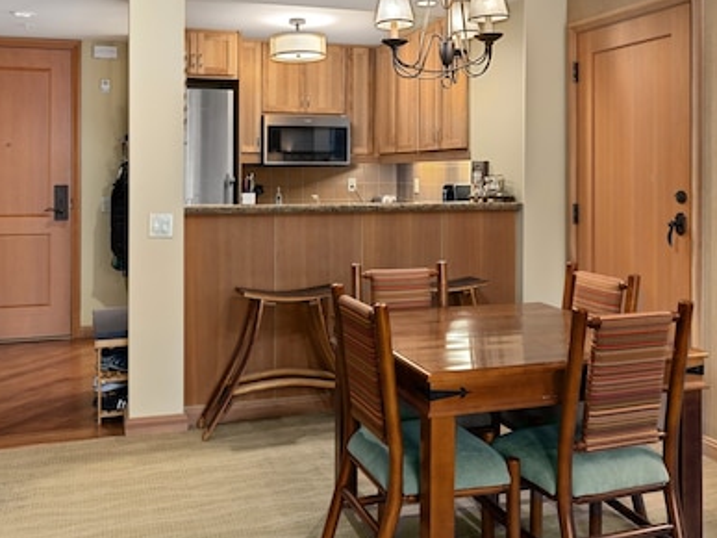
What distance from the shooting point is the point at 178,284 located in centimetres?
400

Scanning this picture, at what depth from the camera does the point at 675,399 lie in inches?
89.0

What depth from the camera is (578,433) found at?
2.50 m

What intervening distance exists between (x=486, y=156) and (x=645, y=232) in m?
1.23

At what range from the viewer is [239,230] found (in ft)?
13.6

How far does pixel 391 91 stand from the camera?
642cm

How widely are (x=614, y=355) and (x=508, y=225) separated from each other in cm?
258

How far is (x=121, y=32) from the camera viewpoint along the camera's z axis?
19.8 ft

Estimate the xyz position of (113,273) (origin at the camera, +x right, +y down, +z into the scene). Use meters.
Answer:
(-1.96, 0.04, 6.55)

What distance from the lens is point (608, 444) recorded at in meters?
2.20

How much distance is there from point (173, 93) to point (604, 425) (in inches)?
104

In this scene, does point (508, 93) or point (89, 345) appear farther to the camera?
point (89, 345)

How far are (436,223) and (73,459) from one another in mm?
2204

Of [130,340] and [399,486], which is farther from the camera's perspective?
[130,340]

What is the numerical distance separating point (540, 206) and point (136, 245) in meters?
2.23

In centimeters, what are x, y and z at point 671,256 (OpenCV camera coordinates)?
(149, -6, 391)

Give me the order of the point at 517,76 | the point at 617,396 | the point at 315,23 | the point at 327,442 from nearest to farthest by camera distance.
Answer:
1. the point at 617,396
2. the point at 327,442
3. the point at 517,76
4. the point at 315,23

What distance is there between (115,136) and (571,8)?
3.67 m

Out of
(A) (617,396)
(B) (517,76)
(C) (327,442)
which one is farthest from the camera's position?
(B) (517,76)

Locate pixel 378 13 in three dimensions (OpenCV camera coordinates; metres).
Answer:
(0.07, -0.91, 2.94)

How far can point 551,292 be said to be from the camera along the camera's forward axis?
4696 millimetres

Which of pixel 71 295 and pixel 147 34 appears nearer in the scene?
pixel 147 34

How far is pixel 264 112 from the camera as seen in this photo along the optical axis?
21.1 ft
